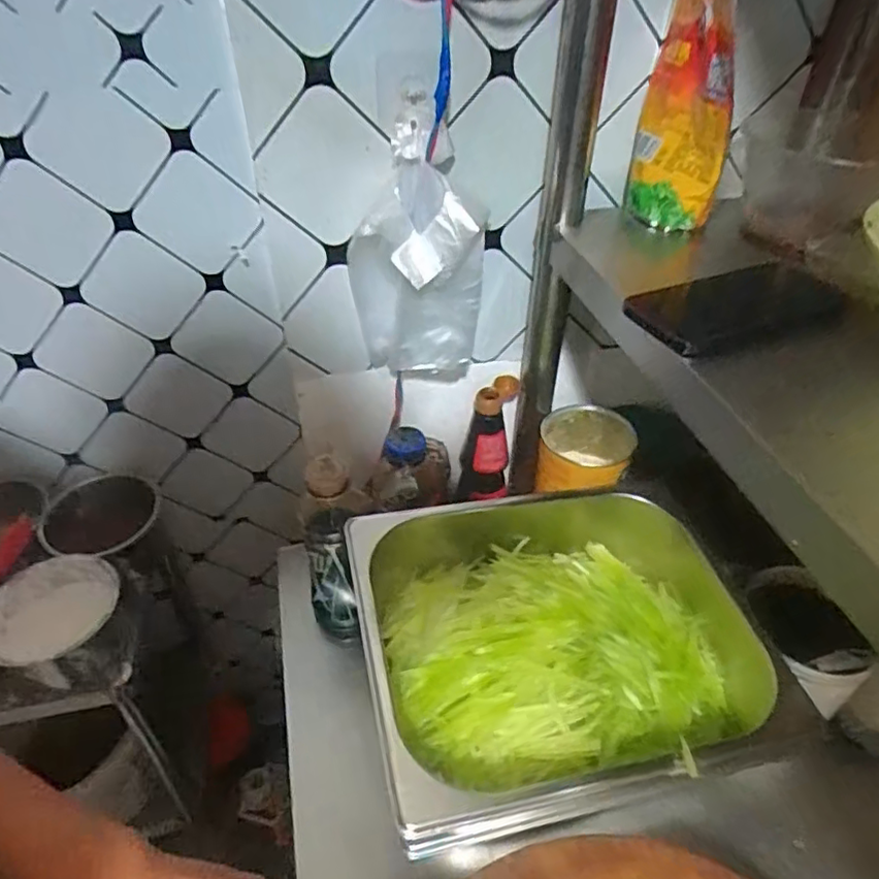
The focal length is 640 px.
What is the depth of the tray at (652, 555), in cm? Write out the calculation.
Edges: (377, 722), (770, 652)
Physical size ≈ 34.8 cm
Size in the image = sqrt((770 - 377)^2 + (722 - 652)^2) = 399 px
Depth = focal length * physical size / size in the image = 640 * 34.8 / 399 = 55.8 cm
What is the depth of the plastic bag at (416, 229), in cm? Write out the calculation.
Edges: (416, 79), (394, 374)
Physical size ≈ 26.7 cm
Size in the image = sqrt((416 - 394)^2 + (374 - 79)^2) = 296 px
Depth = focal length * physical size / size in the image = 640 * 26.7 / 296 = 57.7 cm
